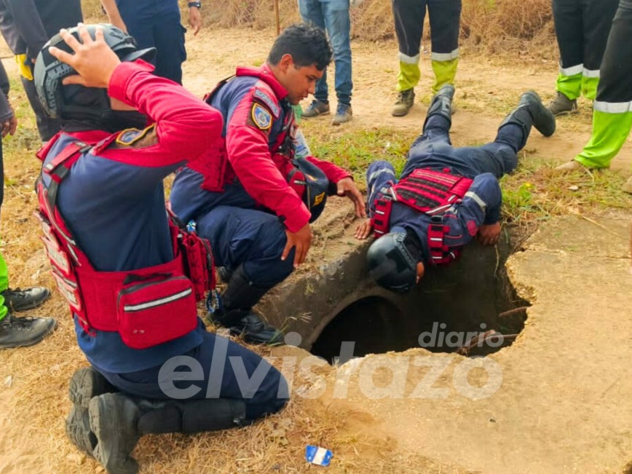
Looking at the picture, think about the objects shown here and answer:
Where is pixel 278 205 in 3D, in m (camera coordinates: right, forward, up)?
(-0.16, 2.72, 0.14)

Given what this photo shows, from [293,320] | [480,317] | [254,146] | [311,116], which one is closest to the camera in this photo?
[254,146]

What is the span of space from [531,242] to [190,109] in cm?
233

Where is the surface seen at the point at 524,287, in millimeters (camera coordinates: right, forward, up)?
(1056, 3121, -254)

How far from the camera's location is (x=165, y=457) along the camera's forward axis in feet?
7.96

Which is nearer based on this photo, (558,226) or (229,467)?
(229,467)

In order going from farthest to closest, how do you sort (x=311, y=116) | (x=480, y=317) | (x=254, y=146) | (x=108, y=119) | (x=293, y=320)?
1. (x=311, y=116)
2. (x=480, y=317)
3. (x=293, y=320)
4. (x=254, y=146)
5. (x=108, y=119)

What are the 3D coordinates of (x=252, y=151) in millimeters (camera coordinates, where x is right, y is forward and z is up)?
(-276, 2700, 373)

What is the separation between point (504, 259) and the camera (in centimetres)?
399

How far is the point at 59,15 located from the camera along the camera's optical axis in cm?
422

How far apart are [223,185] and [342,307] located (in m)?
1.22

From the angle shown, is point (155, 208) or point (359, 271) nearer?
point (155, 208)

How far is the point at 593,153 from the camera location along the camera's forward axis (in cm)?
432

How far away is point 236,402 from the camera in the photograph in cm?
246

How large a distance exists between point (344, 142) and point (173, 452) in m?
3.36

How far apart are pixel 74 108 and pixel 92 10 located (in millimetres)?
12535

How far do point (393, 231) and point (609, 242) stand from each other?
1207mm

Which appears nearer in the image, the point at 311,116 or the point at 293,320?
the point at 293,320

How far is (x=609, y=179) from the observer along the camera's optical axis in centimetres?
420

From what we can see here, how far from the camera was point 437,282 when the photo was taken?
437 cm

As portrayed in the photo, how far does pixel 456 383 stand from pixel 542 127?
10.5 ft

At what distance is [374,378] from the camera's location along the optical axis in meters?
2.64

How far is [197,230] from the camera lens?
10.4 feet
